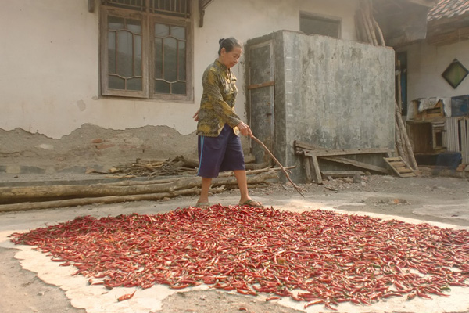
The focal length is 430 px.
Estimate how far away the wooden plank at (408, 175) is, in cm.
843.8
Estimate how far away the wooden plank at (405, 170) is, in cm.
852.3
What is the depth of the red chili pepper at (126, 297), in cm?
204.5
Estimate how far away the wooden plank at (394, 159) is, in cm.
875.0
